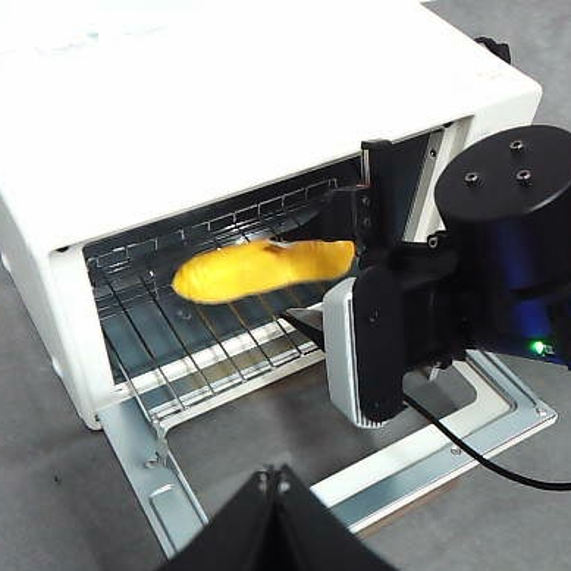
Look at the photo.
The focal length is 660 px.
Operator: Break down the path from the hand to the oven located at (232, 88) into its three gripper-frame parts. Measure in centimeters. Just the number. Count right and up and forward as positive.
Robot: (-2.7, 8.0, 35.5)
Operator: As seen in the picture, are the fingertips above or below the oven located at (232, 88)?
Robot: below
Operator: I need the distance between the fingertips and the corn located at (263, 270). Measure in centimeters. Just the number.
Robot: 34.2
